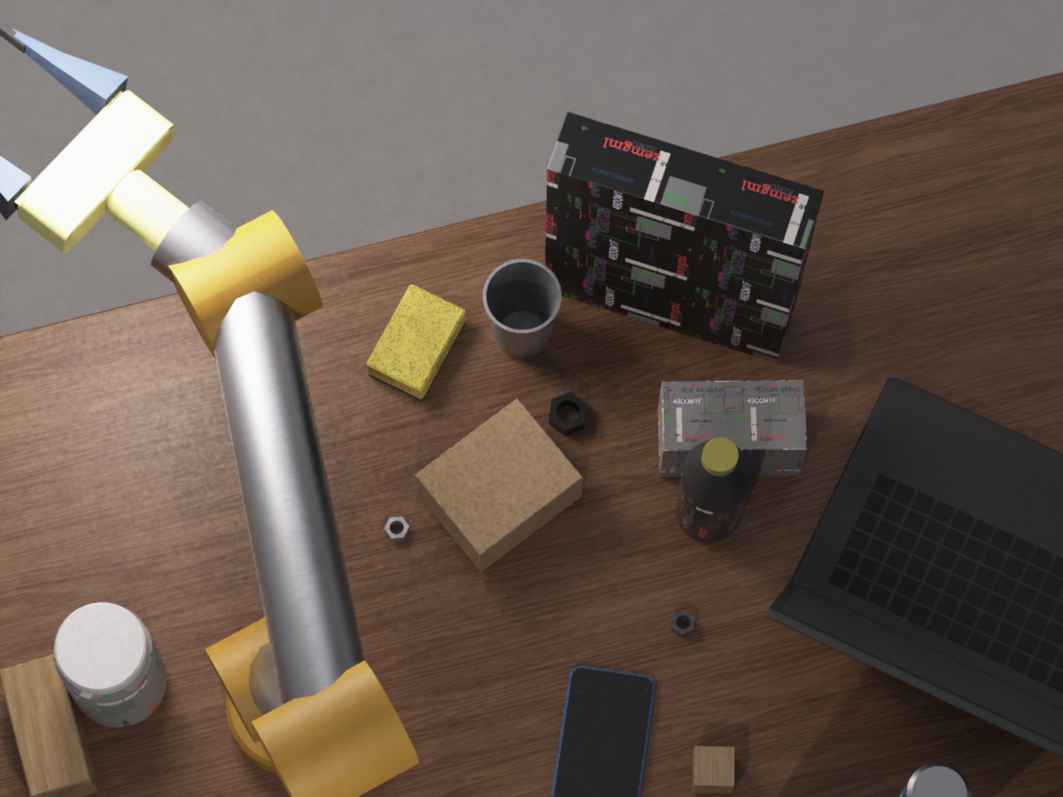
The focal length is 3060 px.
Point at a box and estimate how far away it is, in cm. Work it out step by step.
Pixel: (736, 419)
Endpoints: (658, 429), (805, 427)
Apparent size = sqrt((805 - 658)^2 + (429 - 427)^2) = 147 px
Real size: about 12.8 cm
Depth = focal length * real size / apparent size = 3060 * 12.8 / 147 = 266.4 cm
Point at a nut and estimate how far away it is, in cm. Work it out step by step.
Pixel: (568, 402)
Endpoints: (564, 436), (570, 393)
Apparent size = sqrt((570 - 564)^2 + (436 - 393)^2) = 43 px
Real size: about 4.0 cm
Depth = focal length * real size / apparent size = 3060 * 4.0 / 43 = 284.7 cm
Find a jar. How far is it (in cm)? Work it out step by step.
Pixel: (110, 664)
Endpoints: (65, 687), (153, 643)
Apparent size = sqrt((153 - 65)^2 + (687 - 643)^2) = 98 px
Real size: about 8.1 cm
Depth = focal length * real size / apparent size = 3060 * 8.1 / 98 = 252.9 cm
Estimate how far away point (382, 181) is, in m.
3.679
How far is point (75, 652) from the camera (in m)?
2.537
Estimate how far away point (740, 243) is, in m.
2.516
